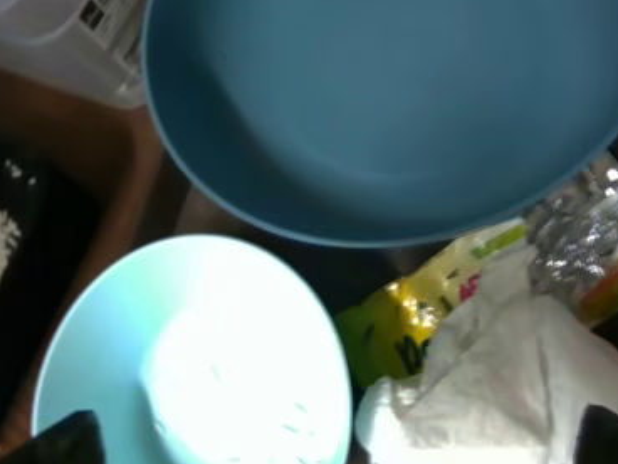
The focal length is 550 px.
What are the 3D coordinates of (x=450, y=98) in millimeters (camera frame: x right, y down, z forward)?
(62, -58, 235)

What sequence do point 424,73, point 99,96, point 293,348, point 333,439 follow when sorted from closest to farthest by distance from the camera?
point 333,439 → point 293,348 → point 424,73 → point 99,96

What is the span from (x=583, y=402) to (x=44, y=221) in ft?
0.740

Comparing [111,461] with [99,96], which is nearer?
[111,461]

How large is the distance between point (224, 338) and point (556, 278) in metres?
0.135

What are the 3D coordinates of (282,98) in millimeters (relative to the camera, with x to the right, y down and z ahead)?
(-12, -63, 261)

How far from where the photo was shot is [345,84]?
253mm

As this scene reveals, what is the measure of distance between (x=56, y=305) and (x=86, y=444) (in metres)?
0.193

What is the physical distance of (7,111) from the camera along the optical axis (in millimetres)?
318

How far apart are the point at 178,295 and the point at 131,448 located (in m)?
0.066

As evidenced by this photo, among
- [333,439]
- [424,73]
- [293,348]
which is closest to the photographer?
[333,439]

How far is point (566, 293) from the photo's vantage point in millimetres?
177

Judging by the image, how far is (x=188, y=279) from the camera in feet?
0.722

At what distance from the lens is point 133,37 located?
254 mm

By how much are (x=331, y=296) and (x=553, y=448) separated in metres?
0.100

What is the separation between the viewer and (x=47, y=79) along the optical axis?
30.0 cm

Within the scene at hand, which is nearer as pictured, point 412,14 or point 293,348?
point 293,348

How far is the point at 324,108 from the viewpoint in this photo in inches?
9.96

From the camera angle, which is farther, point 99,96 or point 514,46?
point 99,96

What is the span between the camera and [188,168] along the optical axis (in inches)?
8.15

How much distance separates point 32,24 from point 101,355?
0.426ft

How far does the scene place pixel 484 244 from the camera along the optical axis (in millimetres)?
190

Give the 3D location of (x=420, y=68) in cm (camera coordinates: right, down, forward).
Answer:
(5.0, -7.3, 24.4)
